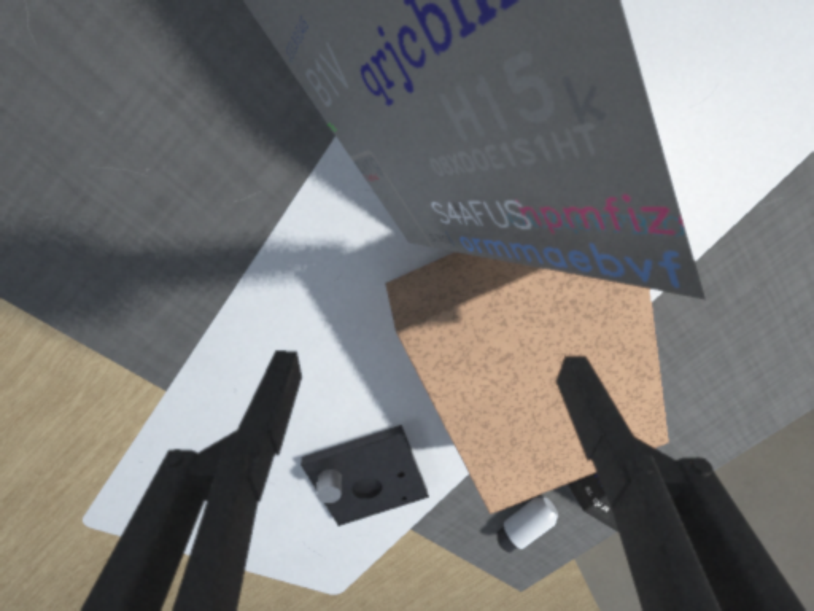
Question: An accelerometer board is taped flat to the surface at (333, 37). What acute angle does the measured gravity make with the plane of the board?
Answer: 21 degrees

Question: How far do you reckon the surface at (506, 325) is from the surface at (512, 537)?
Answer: 9.1 in

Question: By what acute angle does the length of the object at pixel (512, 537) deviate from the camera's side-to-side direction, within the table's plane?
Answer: 48 degrees

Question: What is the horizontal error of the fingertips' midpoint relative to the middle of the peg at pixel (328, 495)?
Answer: 6.2 in

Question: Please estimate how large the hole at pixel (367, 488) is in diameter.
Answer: 0.9 in

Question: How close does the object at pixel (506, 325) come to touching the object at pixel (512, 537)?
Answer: 3.3 in

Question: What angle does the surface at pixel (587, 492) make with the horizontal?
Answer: 90 degrees

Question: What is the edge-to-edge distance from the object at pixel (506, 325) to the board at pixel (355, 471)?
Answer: 1.3 in

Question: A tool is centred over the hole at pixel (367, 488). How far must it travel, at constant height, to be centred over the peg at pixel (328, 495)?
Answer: 1.2 in

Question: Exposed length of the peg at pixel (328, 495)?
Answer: 0.6 in

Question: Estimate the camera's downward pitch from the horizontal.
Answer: 62 degrees

